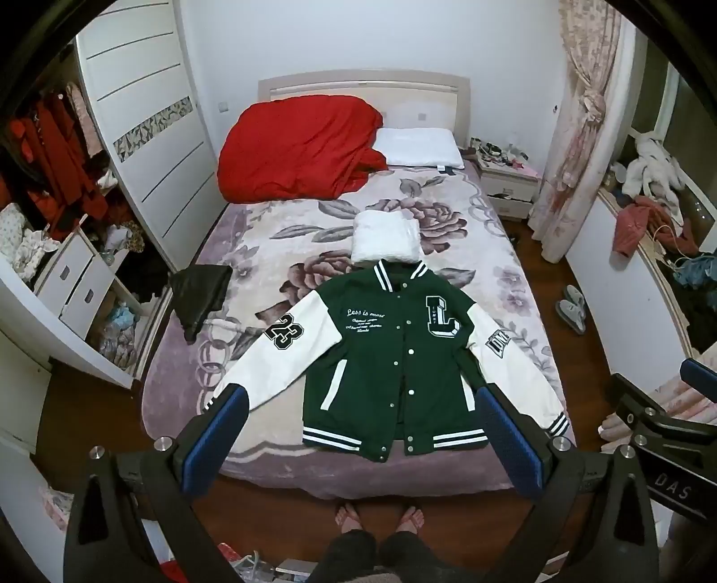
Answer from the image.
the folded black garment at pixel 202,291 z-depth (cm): 88
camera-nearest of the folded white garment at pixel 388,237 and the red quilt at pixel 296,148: folded white garment
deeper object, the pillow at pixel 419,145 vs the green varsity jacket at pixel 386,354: pillow
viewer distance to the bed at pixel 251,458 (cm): 60
